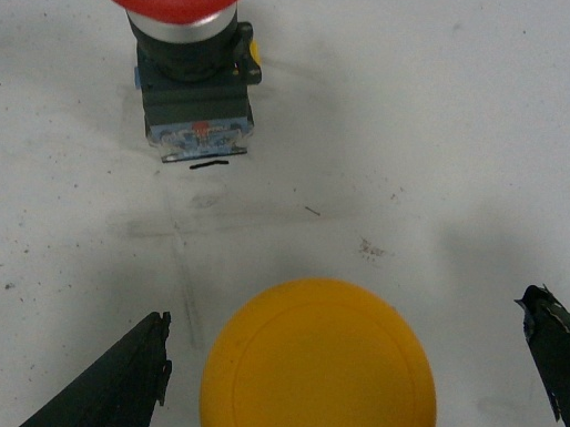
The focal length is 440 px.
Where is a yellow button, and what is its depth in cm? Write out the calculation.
Location: (317, 386)
Endpoints: (203, 377), (430, 377)
Size in pixels = 430 − 203 = 227 px
Real size ≈ 3.7 cm
Depth = focal length × real size / size in pixels = 440 × 3.7 / 227 = 7.2 cm
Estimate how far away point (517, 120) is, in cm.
18.7
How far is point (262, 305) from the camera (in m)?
0.074
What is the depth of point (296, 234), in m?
0.157
